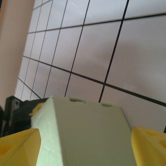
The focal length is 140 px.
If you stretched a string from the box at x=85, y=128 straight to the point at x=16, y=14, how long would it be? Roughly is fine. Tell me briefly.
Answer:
Looks like 0.67 meters.
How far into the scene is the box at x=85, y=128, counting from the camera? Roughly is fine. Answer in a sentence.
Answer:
That's 0.13 meters.
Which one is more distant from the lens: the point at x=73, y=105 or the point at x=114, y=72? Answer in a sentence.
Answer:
It's the point at x=114, y=72.
